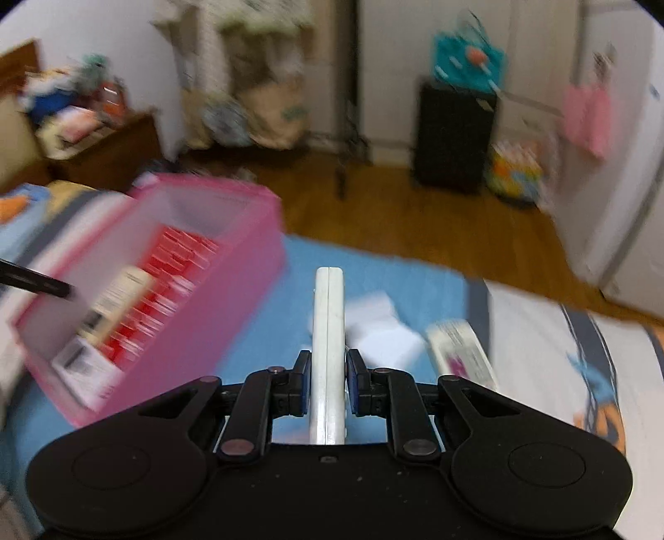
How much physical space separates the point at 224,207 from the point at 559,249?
4.445ft

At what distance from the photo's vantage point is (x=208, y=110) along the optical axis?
1.232 meters

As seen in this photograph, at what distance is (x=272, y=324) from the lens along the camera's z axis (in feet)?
1.063

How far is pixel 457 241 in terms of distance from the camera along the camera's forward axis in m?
1.099

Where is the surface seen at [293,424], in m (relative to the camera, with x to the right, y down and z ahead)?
(-0.029, 0.110, 0.235)

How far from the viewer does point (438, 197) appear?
1309 mm

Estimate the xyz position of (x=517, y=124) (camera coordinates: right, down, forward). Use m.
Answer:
(0.918, -0.806, 1.149)

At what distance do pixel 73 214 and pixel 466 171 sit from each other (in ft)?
4.760

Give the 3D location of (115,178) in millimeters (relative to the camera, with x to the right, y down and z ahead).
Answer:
(-769, -400, 869)

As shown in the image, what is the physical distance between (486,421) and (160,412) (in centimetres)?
8.3

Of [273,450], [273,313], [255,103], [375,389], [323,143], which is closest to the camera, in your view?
[273,450]

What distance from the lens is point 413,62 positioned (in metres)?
1.078

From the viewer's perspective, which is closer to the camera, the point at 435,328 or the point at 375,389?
the point at 375,389

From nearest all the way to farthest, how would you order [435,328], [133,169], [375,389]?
[375,389]
[435,328]
[133,169]

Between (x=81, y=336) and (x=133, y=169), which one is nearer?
(x=81, y=336)

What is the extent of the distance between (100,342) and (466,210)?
1.361 metres

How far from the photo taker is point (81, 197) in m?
0.579

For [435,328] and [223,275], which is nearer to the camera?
[223,275]

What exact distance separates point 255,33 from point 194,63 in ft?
1.868

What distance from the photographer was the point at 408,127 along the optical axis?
4.392ft

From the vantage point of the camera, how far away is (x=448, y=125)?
1102 mm

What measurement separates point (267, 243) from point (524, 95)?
4.935 ft

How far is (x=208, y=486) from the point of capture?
4.5 centimetres
